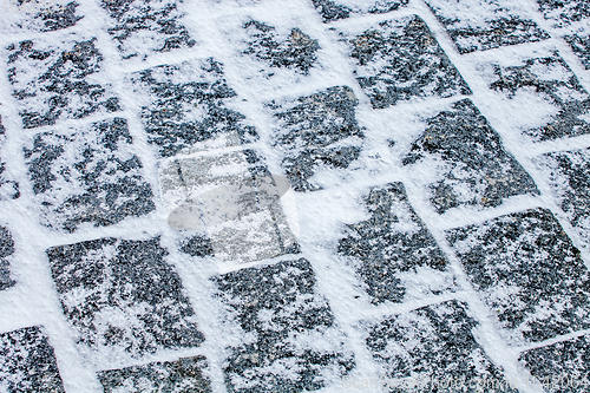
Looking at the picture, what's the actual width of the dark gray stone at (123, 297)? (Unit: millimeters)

89 mm.

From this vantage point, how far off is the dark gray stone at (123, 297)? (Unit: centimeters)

56.8 cm.

